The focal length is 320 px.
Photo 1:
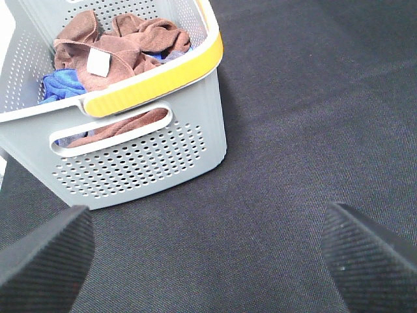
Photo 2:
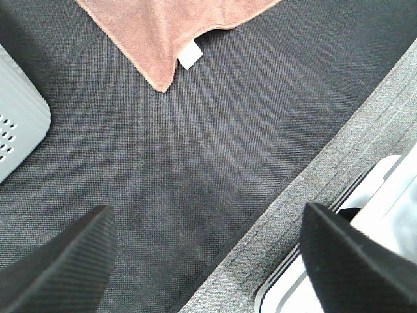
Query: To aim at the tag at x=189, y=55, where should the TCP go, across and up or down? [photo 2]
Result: 16 millimetres left, 34 millimetres up.
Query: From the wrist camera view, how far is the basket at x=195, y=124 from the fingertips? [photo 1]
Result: 243 millimetres.
